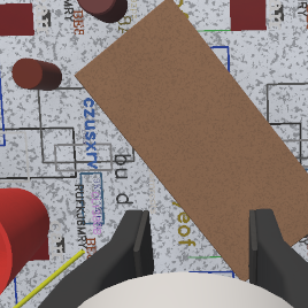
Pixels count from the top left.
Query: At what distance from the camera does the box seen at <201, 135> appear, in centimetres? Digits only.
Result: 37
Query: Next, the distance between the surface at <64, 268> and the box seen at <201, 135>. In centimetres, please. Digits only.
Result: 15
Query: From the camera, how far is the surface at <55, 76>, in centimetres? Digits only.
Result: 40
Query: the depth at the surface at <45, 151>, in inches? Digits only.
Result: 17
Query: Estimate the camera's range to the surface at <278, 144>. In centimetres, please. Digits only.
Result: 36
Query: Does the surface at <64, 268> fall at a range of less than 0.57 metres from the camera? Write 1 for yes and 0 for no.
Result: 1
